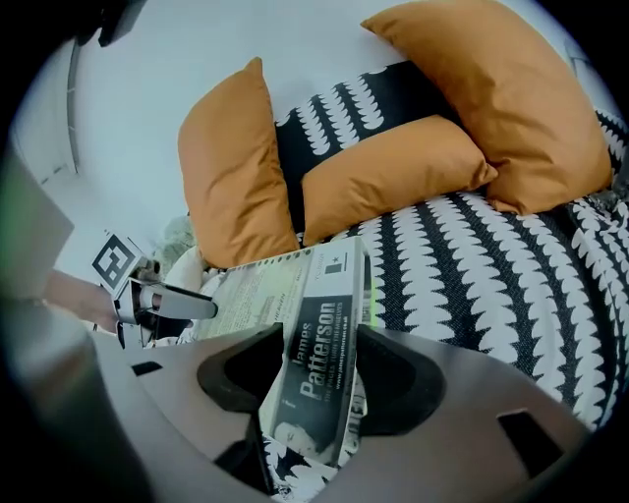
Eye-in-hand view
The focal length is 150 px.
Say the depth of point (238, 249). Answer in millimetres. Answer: 297
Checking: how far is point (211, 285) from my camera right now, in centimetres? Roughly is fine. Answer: 31
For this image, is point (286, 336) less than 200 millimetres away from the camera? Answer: yep
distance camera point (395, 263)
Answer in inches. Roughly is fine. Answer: 7
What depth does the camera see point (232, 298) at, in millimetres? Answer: 152
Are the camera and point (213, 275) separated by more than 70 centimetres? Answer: nope
